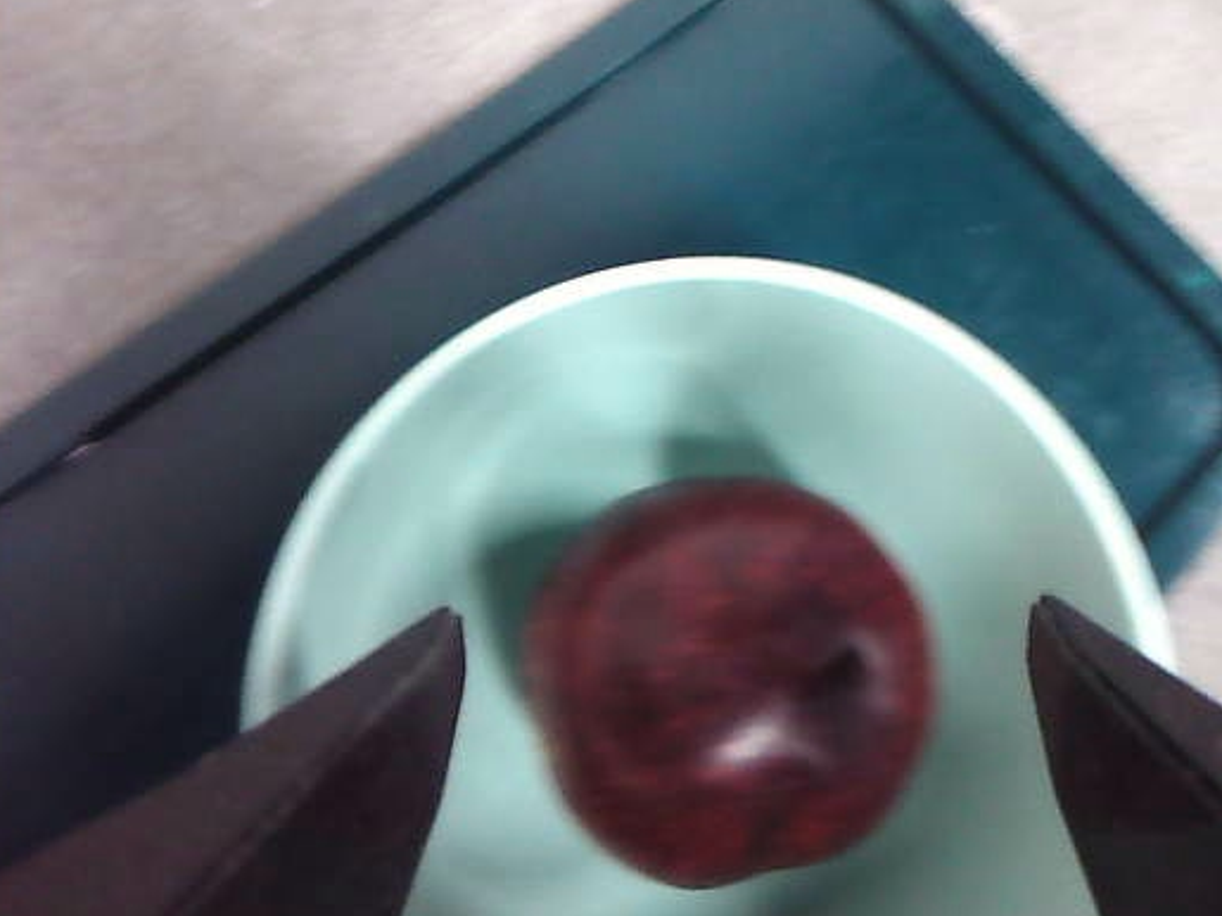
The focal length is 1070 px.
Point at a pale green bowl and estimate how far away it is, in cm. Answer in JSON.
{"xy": [629, 378], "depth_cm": 18.5}
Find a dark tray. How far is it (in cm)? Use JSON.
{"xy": [793, 100], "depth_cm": 23.7}
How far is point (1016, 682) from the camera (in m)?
0.174
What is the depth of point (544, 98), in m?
0.224
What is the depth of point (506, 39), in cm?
23.2
